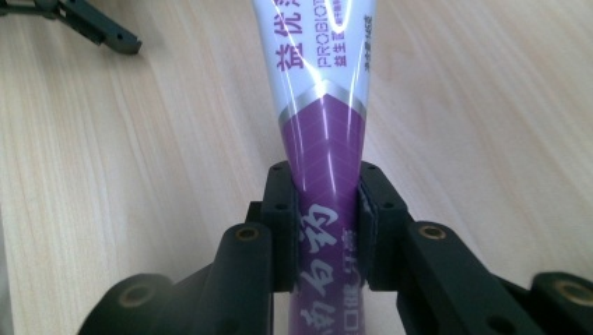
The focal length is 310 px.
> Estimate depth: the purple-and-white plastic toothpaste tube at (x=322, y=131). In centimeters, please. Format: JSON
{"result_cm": 7.8}
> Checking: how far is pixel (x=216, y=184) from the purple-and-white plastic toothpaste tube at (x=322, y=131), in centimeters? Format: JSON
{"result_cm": 11.3}
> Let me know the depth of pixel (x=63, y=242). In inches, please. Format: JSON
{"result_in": 6.6}
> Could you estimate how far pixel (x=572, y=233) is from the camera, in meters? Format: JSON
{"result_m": 0.151}
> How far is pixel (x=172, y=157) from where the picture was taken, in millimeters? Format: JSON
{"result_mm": 183}
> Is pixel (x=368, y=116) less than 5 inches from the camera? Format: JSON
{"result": false}
